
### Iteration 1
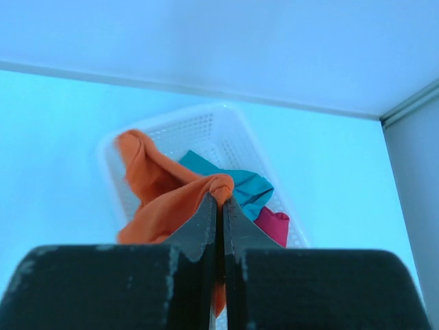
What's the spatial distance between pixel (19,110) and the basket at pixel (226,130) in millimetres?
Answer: approx 398 mm

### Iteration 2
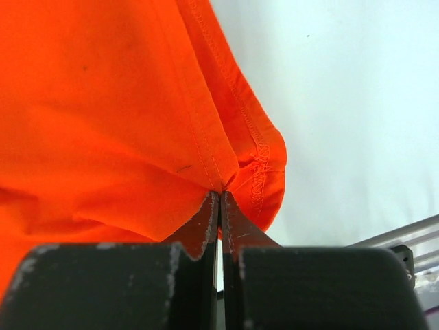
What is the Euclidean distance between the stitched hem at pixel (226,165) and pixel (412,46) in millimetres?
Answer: Around 214 mm, point to point.
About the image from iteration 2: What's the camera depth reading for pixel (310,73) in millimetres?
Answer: Somewhere near 251 mm.
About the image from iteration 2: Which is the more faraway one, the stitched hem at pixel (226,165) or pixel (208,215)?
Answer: The stitched hem at pixel (226,165), by depth.
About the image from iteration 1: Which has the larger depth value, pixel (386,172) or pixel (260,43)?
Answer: Pixel (386,172), it's more distant.
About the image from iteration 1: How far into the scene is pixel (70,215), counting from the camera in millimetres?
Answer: 463 mm or so.
